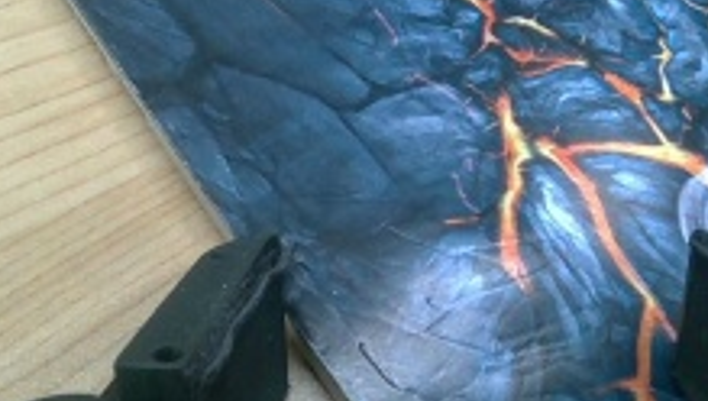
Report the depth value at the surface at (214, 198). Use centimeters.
That's 11.7cm.
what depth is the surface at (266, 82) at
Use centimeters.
Depth: 13.0cm.
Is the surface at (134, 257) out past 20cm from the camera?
no
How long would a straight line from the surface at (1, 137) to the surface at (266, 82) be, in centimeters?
Approximately 4.8cm.
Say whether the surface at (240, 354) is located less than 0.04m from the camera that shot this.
no
